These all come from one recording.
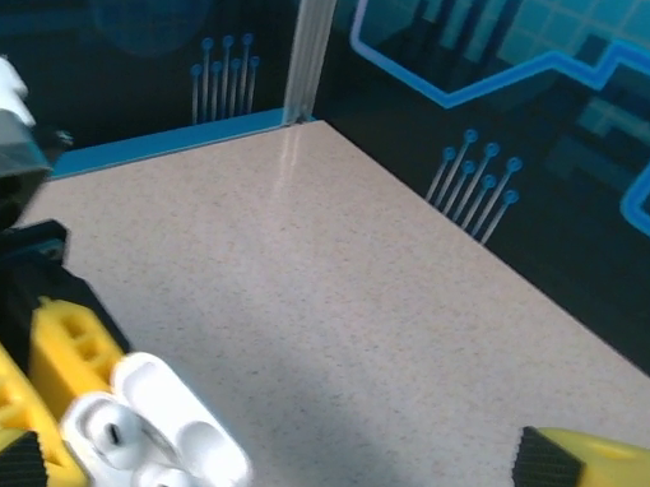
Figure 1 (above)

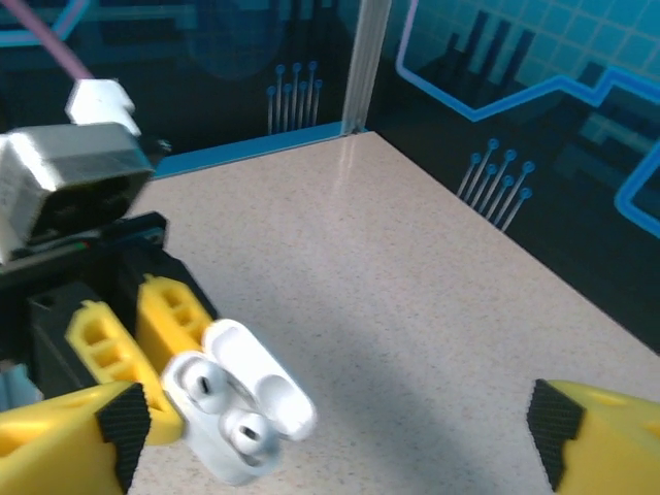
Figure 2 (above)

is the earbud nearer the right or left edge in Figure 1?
left
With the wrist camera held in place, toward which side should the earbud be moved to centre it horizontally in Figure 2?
right
